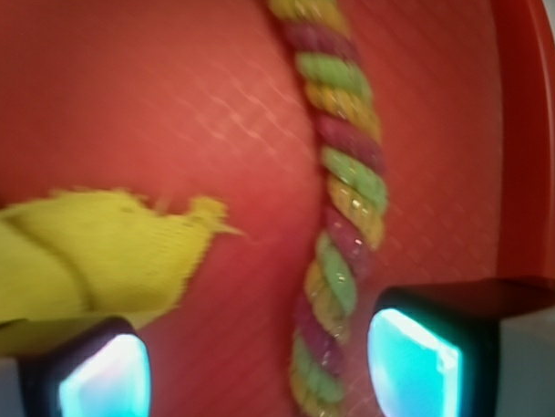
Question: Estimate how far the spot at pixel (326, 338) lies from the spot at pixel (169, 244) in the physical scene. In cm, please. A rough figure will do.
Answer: 6 centimetres.

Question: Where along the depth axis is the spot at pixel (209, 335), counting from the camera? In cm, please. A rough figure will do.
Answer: 10 centimetres.

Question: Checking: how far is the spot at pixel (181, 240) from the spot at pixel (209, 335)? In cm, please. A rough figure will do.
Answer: 4 centimetres.

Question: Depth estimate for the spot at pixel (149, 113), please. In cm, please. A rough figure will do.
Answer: 9 centimetres.

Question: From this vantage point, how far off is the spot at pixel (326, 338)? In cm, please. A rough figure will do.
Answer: 9 centimetres.

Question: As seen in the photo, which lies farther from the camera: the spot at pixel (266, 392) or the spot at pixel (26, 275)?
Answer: The spot at pixel (266, 392).

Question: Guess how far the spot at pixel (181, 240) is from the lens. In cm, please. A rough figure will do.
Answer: 9 centimetres.

